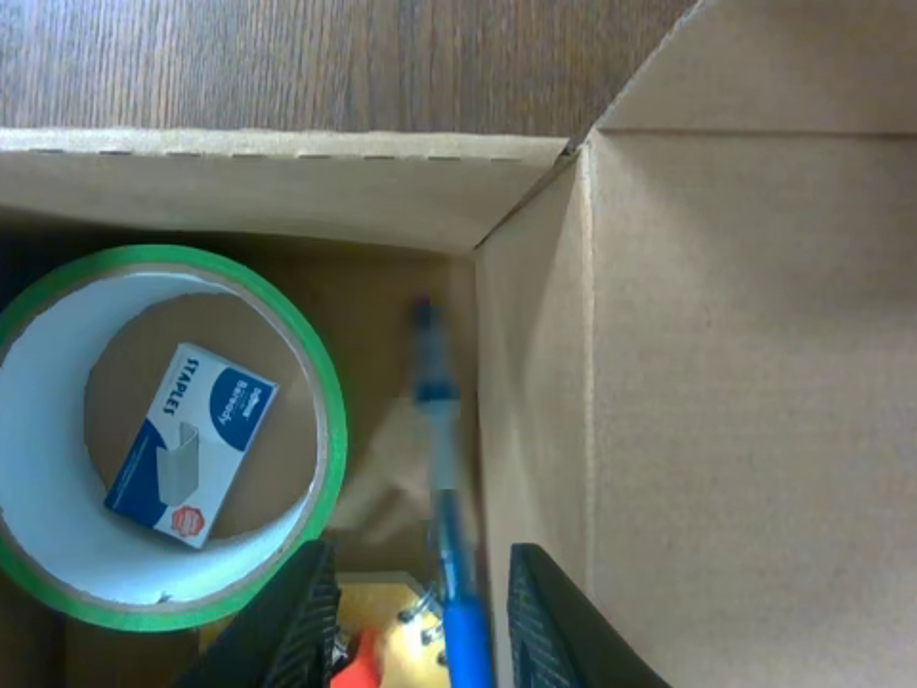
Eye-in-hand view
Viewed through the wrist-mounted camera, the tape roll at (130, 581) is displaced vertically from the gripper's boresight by 4.5 cm down.
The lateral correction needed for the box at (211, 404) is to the left.
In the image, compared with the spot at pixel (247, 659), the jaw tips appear higher.
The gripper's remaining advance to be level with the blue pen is 9.9 cm.
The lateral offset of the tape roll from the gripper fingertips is 7.2 cm to the left.
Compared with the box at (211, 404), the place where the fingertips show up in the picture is lower.
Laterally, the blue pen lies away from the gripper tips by 0.3 cm to the right.
